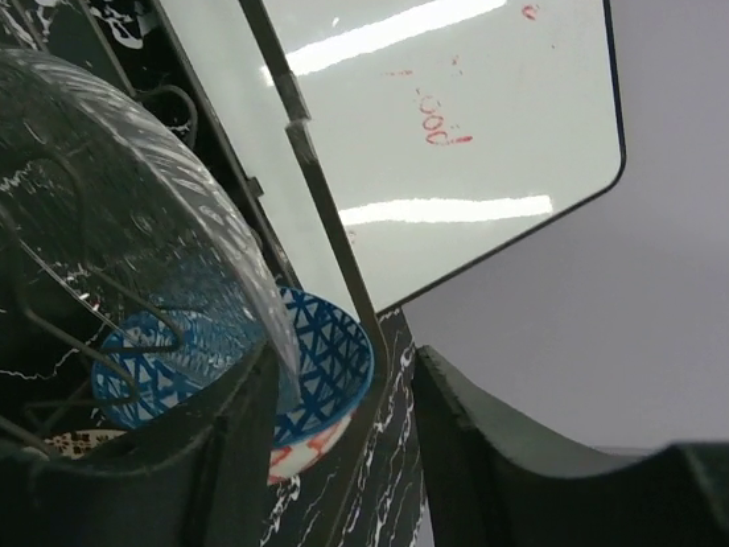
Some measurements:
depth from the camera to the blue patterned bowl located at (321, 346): 235 millimetres
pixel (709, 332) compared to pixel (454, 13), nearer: pixel (454, 13)
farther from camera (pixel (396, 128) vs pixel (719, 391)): pixel (719, 391)
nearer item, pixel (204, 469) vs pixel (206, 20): pixel (204, 469)
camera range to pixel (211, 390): 104 millimetres
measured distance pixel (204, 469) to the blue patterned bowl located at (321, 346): 161 millimetres
